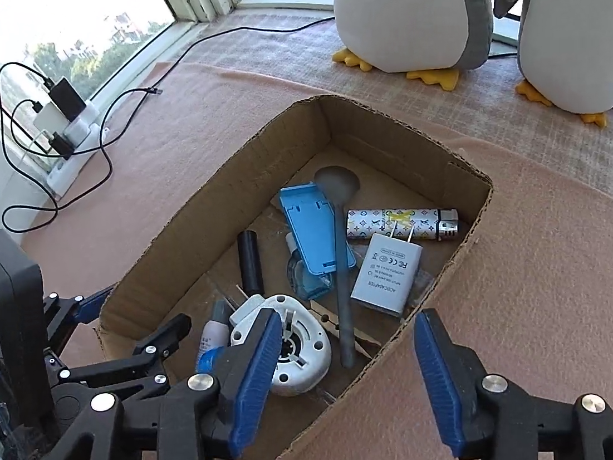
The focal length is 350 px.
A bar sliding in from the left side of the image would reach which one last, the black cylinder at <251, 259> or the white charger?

the white charger

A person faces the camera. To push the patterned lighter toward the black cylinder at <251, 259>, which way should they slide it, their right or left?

right

